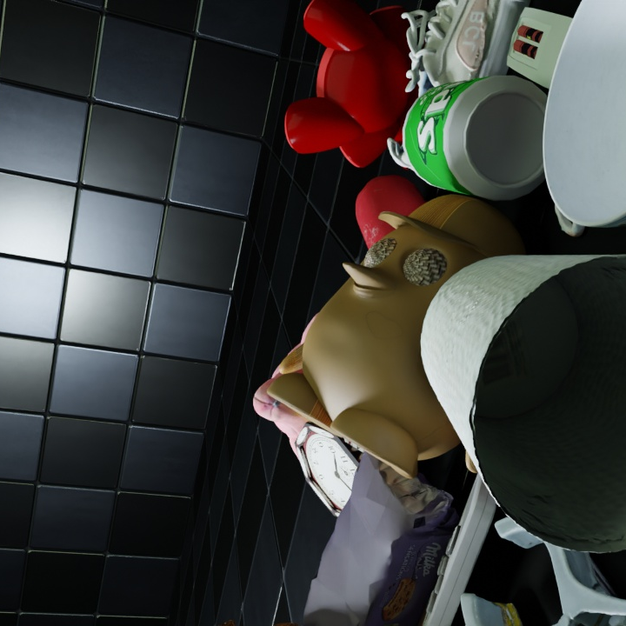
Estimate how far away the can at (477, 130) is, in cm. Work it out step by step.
Edge pixels: (387, 143), (542, 143)
True span ~ 11.9 cm
Span in pixels = 542 - 387 = 155 px
Focal length ~ 800 px
Distance from the camera = focal length * true span / span in pixels = 800 * 11.9 / 155 = 61.4 cm
